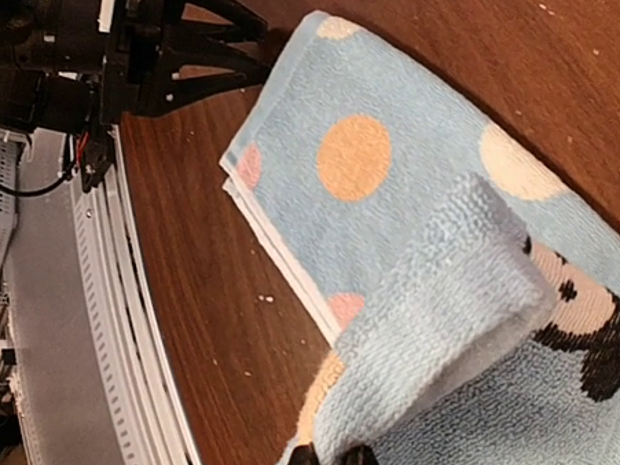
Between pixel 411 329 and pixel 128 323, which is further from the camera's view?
pixel 128 323

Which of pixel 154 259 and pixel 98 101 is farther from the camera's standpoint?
pixel 98 101

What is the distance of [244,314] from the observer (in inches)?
11.27

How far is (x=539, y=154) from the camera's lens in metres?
0.17

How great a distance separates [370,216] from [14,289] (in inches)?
28.83

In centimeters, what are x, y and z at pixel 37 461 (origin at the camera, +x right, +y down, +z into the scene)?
(-43.4, 36.6, 59.6)

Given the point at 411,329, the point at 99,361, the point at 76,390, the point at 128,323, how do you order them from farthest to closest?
1. the point at 76,390
2. the point at 99,361
3. the point at 128,323
4. the point at 411,329

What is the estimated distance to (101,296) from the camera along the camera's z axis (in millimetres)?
429

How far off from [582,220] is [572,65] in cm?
6.6

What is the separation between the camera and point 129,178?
41.1 cm

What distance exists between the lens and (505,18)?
18.7 cm

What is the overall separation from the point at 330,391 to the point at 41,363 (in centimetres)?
63.4

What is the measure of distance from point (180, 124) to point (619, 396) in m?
0.34

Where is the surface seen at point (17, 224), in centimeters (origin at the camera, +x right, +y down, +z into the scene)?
(-51.5, -0.9, 71.0)

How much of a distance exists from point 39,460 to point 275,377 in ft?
1.92

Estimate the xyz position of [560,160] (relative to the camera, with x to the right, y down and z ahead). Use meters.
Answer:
(0.101, -0.029, 0.168)

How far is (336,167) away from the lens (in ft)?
0.79

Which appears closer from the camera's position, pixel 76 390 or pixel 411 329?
pixel 411 329

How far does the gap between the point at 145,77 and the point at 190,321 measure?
6.79 inches

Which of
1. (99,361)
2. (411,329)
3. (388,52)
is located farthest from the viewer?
(99,361)

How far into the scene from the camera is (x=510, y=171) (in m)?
0.18

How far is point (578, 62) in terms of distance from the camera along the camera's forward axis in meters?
0.16

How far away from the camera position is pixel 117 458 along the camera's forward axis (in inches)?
15.48
